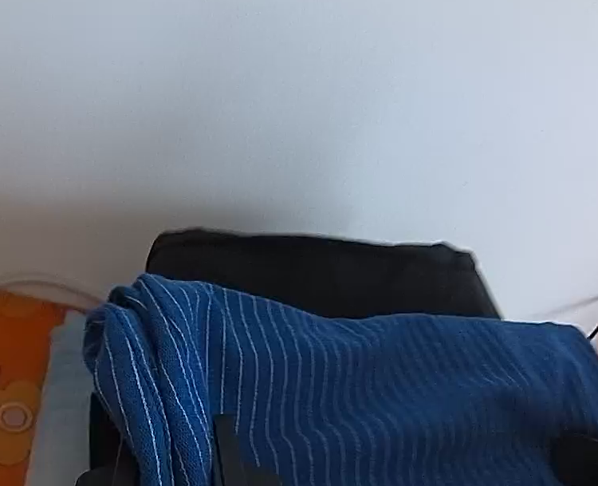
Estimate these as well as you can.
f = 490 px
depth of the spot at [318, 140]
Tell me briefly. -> Approximately 31.0 cm.
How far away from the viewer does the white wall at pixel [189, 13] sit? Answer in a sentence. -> The white wall at pixel [189, 13] sits about 26.7 cm away.
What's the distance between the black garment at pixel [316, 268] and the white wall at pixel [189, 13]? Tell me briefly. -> 16.9 cm
